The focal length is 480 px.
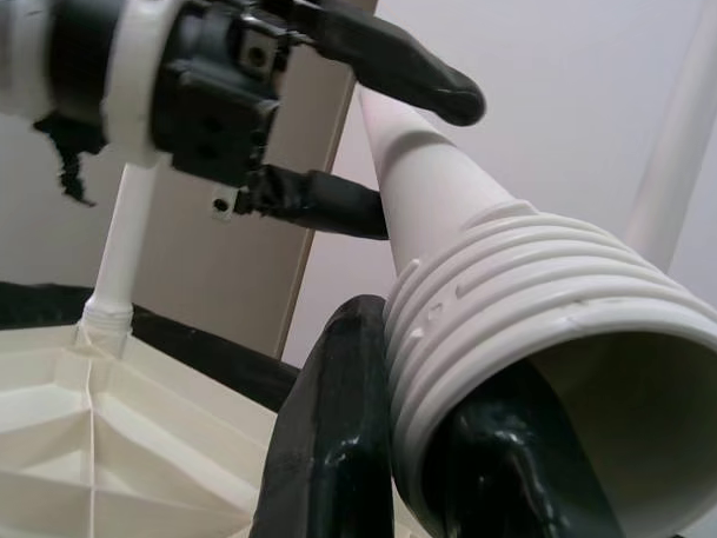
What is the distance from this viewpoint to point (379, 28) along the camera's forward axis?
142 mm

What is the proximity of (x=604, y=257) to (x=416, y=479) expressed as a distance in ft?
0.127

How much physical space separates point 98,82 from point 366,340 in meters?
0.107

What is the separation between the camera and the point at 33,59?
4.78 inches

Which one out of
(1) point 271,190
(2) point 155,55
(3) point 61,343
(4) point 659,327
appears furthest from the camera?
(3) point 61,343

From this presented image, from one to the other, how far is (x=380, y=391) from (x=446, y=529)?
0.020 m

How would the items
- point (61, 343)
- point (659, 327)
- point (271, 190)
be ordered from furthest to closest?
point (61, 343), point (271, 190), point (659, 327)

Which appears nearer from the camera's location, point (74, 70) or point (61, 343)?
point (74, 70)

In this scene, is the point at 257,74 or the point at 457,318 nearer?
the point at 457,318

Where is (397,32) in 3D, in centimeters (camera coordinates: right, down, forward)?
(1.2, -7.3, 14.5)

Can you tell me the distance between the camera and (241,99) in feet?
0.411

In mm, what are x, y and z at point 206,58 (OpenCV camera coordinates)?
(-40, -56, 124)

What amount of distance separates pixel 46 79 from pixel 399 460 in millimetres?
131

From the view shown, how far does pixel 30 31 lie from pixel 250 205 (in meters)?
0.078

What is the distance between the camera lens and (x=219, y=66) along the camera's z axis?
12.5cm

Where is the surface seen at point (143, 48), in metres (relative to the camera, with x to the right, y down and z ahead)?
(-0.055, -0.056, 0.121)

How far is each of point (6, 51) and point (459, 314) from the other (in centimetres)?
13.3

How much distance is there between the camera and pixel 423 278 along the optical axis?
0.073 m

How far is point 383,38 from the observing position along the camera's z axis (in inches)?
5.60

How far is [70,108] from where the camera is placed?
12.9cm

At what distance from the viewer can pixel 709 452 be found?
0.065m

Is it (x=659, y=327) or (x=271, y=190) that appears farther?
(x=271, y=190)

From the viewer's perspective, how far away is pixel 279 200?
0.177 m
